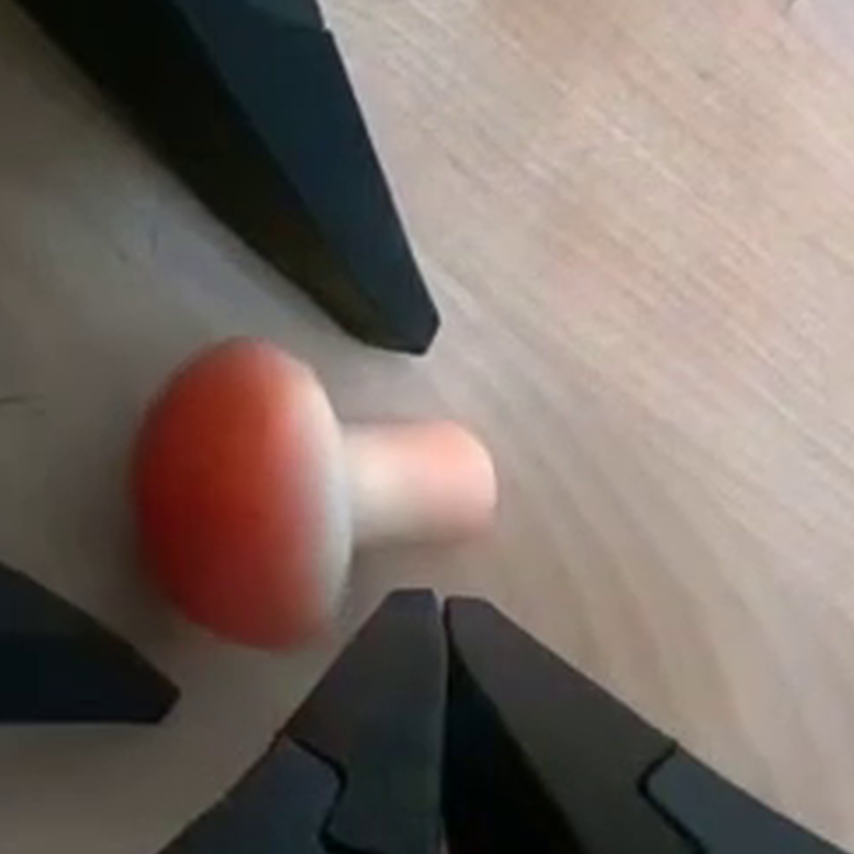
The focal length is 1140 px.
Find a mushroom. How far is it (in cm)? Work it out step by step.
Location: (267, 488)
Edges: (245, 642), (337, 422)
Span in pixels = sqrt((337 - 245)^2 + (642 - 422)^2) = 238 px
True span: about 2.3 cm
Depth = focal length * true span / span in pixels = 1140 * 2.3 / 238 = 11.0 cm
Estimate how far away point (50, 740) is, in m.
0.119
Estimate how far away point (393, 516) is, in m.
0.117
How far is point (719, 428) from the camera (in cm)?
12.9
